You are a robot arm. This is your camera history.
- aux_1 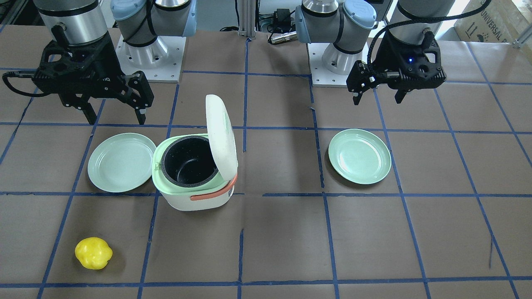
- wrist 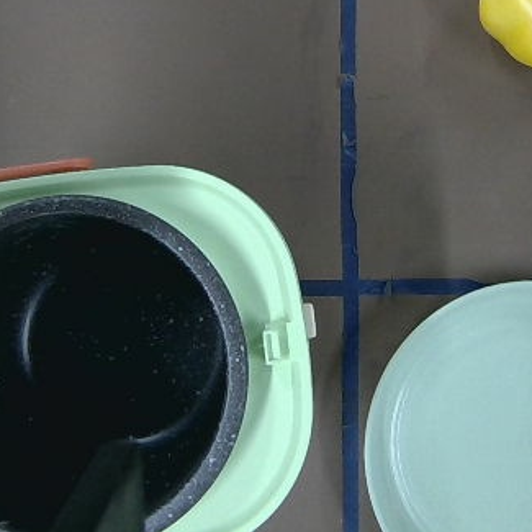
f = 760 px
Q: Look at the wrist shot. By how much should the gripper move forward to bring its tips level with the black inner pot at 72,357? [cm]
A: Around 23.2 centimetres to go.
